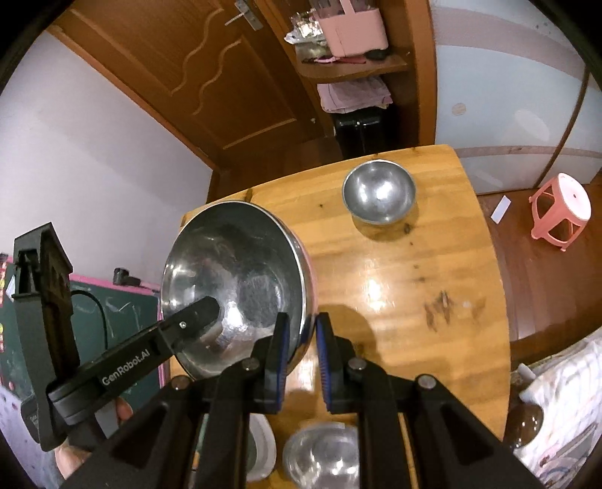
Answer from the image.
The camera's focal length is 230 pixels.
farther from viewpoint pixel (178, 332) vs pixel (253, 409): pixel (178, 332)
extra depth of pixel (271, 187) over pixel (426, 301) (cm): 17.3
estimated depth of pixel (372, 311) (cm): 31.8
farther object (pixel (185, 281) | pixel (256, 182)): pixel (256, 182)
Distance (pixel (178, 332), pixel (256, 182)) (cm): 140.8
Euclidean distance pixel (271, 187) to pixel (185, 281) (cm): 34.3
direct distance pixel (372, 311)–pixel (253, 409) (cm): 28.0
